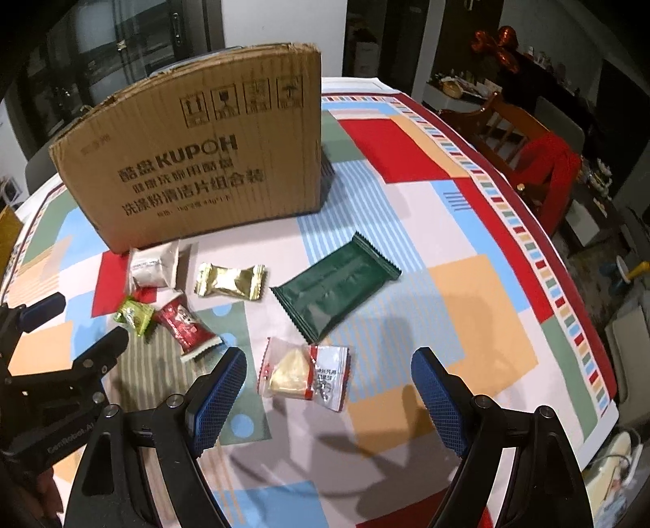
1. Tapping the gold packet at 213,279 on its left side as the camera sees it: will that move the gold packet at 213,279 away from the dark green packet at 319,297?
no
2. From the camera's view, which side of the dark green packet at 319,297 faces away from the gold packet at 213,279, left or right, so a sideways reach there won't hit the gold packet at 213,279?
right
